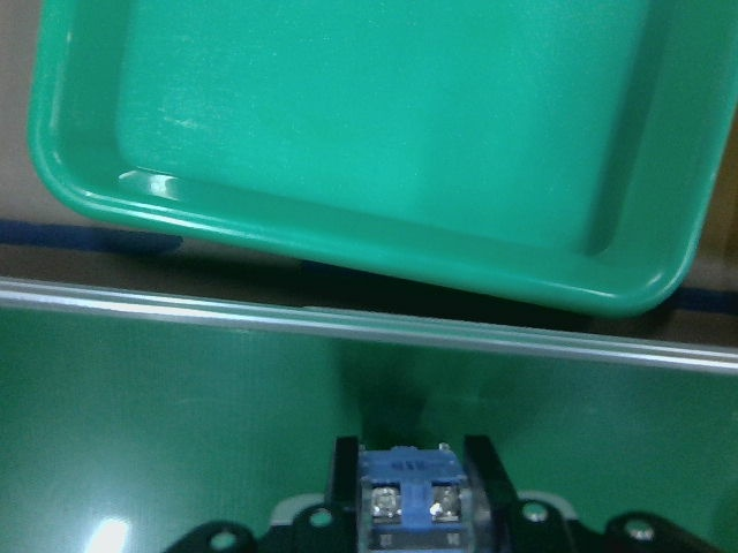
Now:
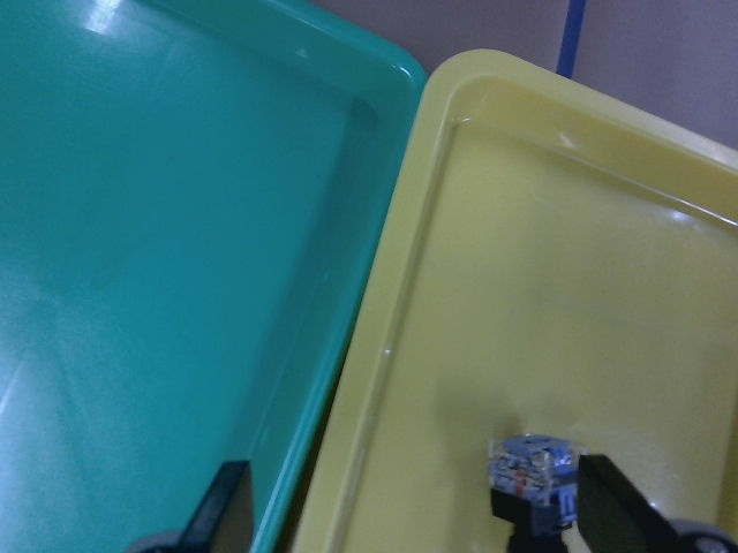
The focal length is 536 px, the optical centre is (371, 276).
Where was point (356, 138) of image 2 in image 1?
out of view
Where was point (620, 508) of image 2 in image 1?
on the gripper
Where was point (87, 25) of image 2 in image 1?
out of view
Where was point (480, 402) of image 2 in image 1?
out of view
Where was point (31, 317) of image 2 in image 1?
out of view
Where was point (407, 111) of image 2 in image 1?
out of view
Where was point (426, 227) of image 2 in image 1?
out of view
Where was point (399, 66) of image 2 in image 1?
out of view
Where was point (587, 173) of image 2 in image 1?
out of view
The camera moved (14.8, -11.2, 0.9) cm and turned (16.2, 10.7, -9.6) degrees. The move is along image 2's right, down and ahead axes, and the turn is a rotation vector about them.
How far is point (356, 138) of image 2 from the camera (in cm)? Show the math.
Match in image 1: out of view, so can't triangulate
Depth ≈ 27.2 cm
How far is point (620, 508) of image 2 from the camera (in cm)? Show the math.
Match in image 1: it moves with the camera, so can't triangulate
Depth ≈ 11.9 cm
